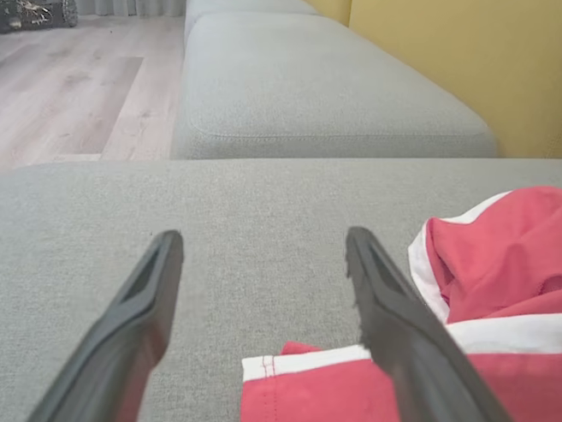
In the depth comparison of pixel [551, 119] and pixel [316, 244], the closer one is pixel [316, 244].
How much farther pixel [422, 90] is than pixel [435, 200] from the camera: 39.9 cm.
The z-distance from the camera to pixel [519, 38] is 73.6 cm.
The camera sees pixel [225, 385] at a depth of 24.0 cm.
